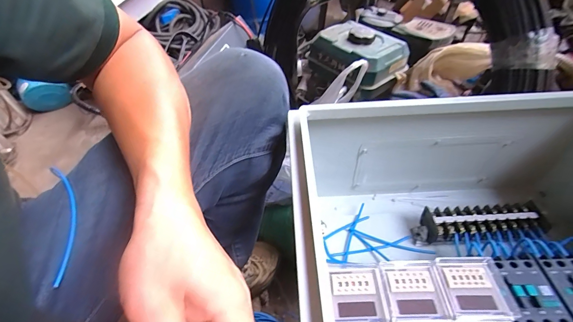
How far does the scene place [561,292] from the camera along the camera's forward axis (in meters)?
0.272

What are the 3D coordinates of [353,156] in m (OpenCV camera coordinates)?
(0.094, -0.007, 0.414)

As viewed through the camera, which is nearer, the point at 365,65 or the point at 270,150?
the point at 270,150

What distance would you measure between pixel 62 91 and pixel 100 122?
0.659 ft

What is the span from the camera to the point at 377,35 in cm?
81.7

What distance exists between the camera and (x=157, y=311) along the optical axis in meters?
0.159

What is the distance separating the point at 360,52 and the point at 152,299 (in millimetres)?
745

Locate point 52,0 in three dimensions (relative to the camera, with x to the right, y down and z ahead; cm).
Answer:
(-17.5, -12.0, 21.9)

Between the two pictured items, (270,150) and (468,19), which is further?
(468,19)

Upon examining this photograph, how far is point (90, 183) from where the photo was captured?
1.086 feet

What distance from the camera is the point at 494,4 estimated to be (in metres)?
0.598

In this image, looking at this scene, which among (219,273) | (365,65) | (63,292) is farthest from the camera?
(365,65)

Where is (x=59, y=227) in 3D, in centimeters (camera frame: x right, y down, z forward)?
(-24.4, 7.1, 31.4)

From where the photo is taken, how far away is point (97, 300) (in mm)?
292

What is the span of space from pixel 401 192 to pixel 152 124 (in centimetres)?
38.8

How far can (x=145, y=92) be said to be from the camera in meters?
0.262

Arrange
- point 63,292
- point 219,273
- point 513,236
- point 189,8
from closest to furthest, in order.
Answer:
point 219,273, point 63,292, point 513,236, point 189,8

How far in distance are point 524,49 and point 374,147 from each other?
29.2 cm

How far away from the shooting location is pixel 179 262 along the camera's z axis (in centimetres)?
17.0

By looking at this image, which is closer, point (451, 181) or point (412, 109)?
point (412, 109)

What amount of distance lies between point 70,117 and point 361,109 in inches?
43.61

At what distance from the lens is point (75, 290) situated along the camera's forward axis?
285 mm

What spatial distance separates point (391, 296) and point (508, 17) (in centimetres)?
66.6
